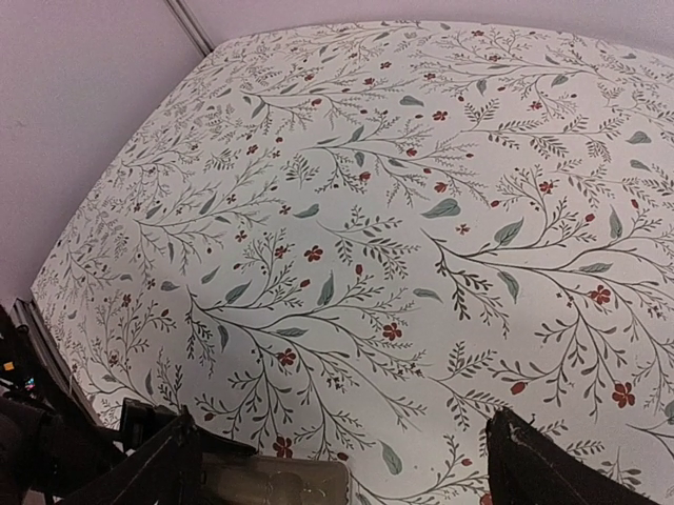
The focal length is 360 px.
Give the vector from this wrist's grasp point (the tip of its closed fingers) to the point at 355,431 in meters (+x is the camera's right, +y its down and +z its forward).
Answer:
(0.011, 0.077, 0.140)

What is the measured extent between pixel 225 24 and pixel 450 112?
620 mm

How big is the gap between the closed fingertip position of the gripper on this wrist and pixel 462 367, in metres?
0.17

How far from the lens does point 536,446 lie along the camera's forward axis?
67 millimetres

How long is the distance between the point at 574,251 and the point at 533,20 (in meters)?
0.38

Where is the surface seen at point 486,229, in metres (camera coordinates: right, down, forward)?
(0.120, -0.016, 0.276)

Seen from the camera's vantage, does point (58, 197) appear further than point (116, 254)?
Yes

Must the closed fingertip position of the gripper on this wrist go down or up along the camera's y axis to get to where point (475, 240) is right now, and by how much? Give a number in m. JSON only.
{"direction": "up", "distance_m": 0.060}

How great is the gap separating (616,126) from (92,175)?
0.89 meters

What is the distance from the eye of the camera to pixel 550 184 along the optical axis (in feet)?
0.90

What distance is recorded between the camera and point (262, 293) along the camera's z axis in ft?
1.06

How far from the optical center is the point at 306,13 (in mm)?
581

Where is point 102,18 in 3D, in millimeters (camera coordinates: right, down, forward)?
(-500, -491, 537)

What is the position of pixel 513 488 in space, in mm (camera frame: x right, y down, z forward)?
(47, 65, 75)

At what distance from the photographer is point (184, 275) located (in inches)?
14.65

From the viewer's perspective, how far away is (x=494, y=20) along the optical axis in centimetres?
42.8

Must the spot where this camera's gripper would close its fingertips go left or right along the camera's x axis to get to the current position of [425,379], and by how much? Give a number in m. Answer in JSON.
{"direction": "right", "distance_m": 0.060}

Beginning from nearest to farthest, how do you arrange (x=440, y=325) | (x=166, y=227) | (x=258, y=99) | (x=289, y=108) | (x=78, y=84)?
(x=440, y=325) → (x=166, y=227) → (x=289, y=108) → (x=258, y=99) → (x=78, y=84)

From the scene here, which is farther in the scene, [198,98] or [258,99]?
[198,98]

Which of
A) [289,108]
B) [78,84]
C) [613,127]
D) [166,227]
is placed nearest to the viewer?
[613,127]

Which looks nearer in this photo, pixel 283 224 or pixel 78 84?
pixel 283 224

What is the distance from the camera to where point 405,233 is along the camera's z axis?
11.89 inches

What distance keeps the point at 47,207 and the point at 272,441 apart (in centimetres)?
67.7

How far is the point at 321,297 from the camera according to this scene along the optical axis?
0.30 m

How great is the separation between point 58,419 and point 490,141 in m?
0.42

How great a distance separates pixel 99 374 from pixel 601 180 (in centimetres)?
56.8

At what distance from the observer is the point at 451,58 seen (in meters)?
0.41
